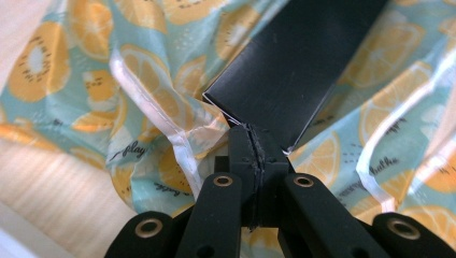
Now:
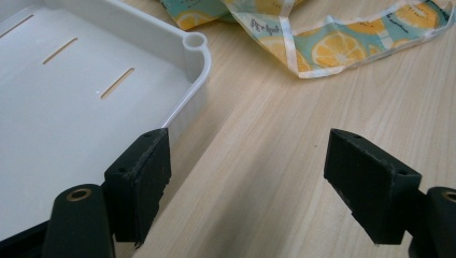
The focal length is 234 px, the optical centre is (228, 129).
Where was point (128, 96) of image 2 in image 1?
out of view
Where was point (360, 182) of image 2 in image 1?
on the gripper
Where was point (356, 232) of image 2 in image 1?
out of view
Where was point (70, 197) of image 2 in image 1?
on the gripper
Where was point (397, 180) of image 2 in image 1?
on the gripper
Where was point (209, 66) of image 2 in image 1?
out of view
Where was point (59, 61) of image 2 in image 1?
out of view
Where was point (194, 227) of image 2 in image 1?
out of view
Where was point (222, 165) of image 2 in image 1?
out of view
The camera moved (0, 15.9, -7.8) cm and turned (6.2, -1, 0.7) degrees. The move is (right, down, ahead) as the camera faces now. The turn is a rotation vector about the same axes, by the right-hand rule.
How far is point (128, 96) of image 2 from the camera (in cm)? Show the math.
In image 1: out of view, so can't triangulate
Depth ~ 17.8 cm
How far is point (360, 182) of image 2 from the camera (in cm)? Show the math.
In image 1: it moves with the camera, so can't triangulate
Depth ~ 8.0 cm
